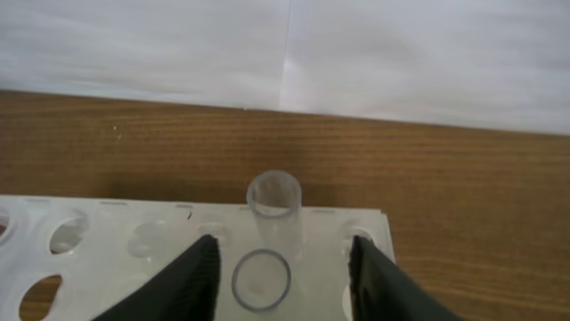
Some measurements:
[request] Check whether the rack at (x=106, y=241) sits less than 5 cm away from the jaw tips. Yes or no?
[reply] no
